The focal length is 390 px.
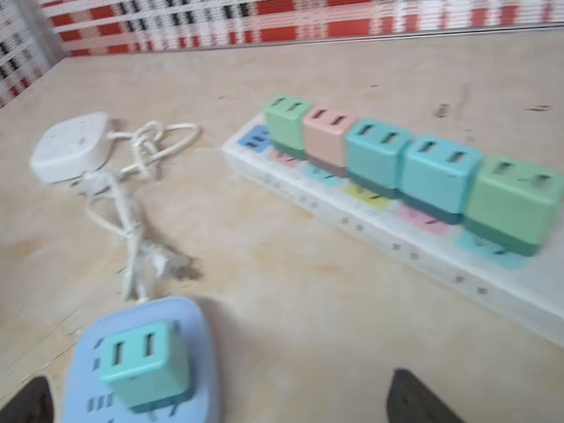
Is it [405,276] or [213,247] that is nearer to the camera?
[405,276]

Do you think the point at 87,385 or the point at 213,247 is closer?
the point at 87,385

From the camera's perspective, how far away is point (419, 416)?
0.096m

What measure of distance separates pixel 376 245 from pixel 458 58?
0.902 feet

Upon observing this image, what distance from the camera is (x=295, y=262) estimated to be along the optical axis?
321 millimetres

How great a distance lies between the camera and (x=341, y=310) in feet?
0.953

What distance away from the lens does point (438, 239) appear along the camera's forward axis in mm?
280

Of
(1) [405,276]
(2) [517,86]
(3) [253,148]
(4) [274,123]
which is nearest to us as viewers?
(1) [405,276]

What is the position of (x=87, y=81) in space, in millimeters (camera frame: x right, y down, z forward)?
(-357, -224, 642)

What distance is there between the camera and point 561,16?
1.697ft

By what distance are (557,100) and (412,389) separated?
392 millimetres

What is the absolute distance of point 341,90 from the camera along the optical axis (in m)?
0.471

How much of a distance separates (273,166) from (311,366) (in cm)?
16.1

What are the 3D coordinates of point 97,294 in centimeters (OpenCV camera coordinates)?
(-16.6, 7.0, 32.8)

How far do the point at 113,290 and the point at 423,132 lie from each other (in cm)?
32.3

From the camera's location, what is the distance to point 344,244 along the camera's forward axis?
32.7 centimetres

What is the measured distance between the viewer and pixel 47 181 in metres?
0.445

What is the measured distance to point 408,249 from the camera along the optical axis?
292mm

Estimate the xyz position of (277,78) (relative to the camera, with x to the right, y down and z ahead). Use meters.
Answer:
(-0.008, -0.169, 0.517)

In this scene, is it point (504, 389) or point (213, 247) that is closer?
point (504, 389)

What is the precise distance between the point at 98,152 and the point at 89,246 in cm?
13.2

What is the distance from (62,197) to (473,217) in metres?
0.417

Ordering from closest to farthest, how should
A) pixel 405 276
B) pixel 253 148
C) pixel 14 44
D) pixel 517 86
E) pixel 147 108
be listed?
pixel 405 276, pixel 253 148, pixel 517 86, pixel 147 108, pixel 14 44
